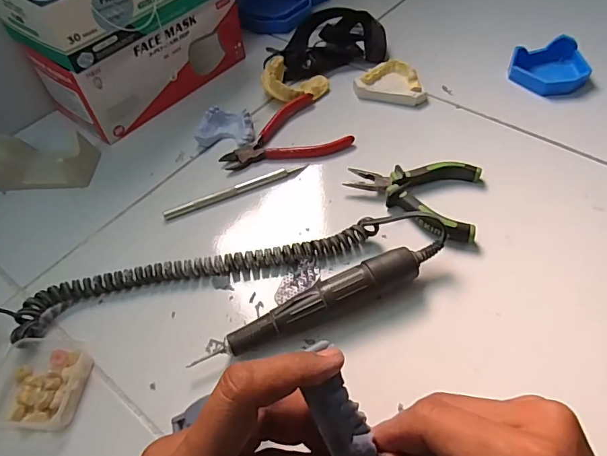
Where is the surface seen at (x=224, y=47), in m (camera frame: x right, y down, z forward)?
(-0.089, -0.204, 0.505)

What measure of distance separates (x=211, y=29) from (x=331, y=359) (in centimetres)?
40.1

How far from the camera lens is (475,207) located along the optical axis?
1.256ft

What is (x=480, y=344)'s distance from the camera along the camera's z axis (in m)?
0.315

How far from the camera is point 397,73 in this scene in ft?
1.561

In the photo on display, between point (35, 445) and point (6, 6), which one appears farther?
point (6, 6)

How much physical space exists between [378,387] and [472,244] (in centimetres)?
14.0

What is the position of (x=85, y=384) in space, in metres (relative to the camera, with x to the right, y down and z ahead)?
(-0.147, 0.105, 0.312)

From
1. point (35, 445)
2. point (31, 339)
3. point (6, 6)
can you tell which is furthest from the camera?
point (6, 6)

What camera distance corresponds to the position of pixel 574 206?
0.377 meters

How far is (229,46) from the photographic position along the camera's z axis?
0.512m

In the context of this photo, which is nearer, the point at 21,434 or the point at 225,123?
the point at 21,434

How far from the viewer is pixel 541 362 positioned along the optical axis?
1.004 ft

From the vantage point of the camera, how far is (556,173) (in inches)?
15.57

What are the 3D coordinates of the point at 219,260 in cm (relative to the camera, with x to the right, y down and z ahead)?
(-6.5, 2.5, 35.6)

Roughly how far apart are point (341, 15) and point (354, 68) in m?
0.090

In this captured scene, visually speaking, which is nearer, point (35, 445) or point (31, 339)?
point (35, 445)

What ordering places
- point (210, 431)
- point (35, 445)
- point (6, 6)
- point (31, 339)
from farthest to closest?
1. point (6, 6)
2. point (31, 339)
3. point (35, 445)
4. point (210, 431)

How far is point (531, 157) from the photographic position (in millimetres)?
410

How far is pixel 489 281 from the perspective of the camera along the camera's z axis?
1.125ft

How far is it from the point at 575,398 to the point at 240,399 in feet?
0.743

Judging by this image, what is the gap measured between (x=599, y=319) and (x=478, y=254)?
3.65 inches

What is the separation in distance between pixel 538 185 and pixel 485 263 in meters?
0.099
